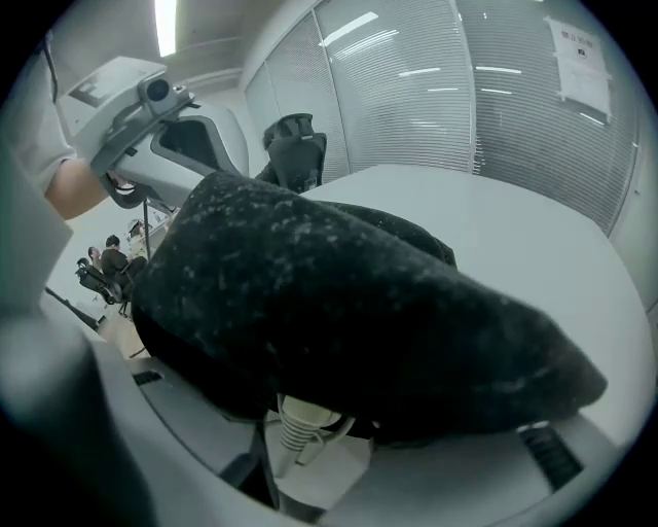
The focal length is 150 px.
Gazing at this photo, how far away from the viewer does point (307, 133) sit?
841mm

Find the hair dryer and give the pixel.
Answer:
(301, 421)

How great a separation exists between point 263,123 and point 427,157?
8.651ft

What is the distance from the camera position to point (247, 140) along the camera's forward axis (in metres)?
2.33

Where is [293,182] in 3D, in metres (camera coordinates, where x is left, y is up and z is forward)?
(0.275, 0.546, 1.008)

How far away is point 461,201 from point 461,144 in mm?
860

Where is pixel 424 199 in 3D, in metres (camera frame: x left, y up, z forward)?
(-0.206, 0.140, 0.311)

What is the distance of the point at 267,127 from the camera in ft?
6.42

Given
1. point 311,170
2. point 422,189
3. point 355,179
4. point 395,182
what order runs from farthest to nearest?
point 311,170, point 355,179, point 395,182, point 422,189

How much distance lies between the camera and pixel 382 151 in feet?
3.58

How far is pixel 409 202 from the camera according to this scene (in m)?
0.31

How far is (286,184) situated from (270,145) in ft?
0.90

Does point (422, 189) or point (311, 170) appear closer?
point (422, 189)

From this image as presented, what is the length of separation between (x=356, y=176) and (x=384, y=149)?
2.671 ft

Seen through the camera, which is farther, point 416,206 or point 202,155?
point 416,206

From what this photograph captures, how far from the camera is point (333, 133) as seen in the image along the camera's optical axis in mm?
1289

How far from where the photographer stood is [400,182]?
42.5 centimetres

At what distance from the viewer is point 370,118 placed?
97.2 centimetres
